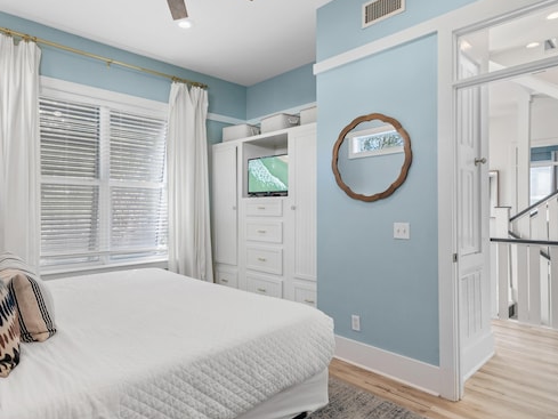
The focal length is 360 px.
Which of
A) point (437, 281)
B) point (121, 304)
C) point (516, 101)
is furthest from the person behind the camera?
point (516, 101)

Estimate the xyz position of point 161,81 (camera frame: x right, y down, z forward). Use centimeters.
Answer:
(-132, -143, 395)

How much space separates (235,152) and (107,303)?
8.29 feet

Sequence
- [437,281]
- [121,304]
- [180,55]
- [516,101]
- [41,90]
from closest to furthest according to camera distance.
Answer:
[121,304], [437,281], [41,90], [180,55], [516,101]

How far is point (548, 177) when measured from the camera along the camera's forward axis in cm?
663

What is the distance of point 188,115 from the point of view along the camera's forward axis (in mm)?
4076

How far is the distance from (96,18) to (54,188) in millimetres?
1566

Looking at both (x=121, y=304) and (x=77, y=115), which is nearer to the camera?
(x=121, y=304)

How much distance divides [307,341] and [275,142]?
2696 millimetres

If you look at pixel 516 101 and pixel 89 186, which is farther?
pixel 516 101

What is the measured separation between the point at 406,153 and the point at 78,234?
9.87 feet

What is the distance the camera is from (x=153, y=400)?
1.13 meters

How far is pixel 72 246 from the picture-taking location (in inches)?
131

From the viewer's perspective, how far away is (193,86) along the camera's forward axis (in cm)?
417

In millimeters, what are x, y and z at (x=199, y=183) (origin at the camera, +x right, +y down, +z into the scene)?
(-939, -306, 4140)

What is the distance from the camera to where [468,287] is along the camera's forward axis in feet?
8.82

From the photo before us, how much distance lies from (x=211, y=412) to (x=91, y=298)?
115 cm

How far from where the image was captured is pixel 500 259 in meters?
4.03

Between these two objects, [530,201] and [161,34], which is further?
[530,201]

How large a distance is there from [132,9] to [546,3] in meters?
2.85

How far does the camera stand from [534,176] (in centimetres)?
680

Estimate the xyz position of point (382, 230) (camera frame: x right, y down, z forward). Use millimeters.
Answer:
(748, 151, 2663)

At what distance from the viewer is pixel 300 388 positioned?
1.71m
